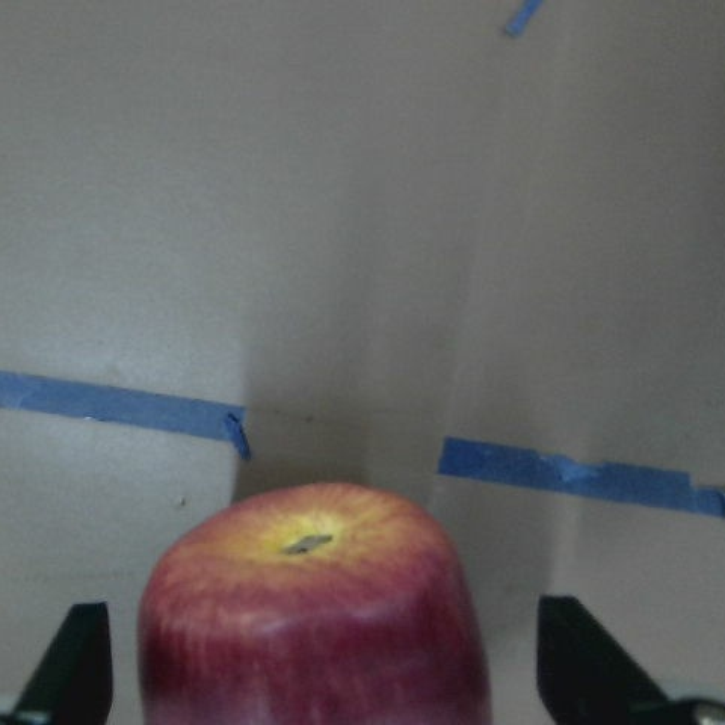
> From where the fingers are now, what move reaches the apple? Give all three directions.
left: 0.004 meters, then up: 0.019 meters, then back: 0.034 meters
